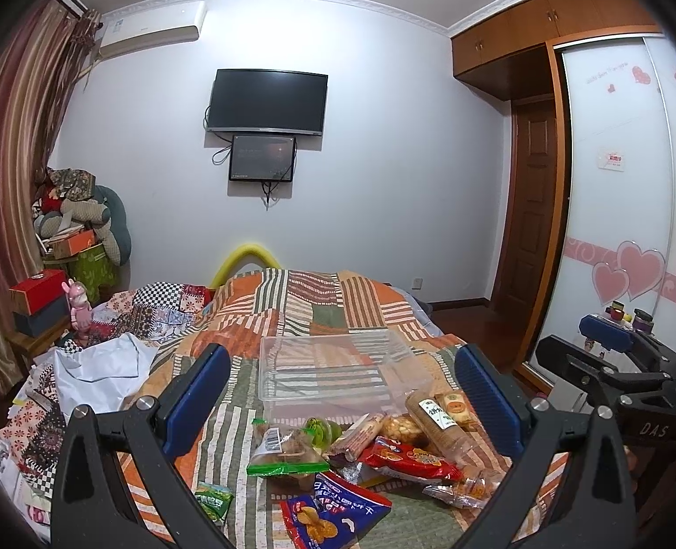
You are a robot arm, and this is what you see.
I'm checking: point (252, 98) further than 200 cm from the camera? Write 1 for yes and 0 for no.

0

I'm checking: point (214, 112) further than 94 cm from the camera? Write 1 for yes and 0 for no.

1

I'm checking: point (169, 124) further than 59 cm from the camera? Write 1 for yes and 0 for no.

1

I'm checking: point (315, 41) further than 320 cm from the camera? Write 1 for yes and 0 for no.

0

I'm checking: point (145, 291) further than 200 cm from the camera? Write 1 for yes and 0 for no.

0

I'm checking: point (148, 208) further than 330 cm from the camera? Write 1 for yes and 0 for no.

0

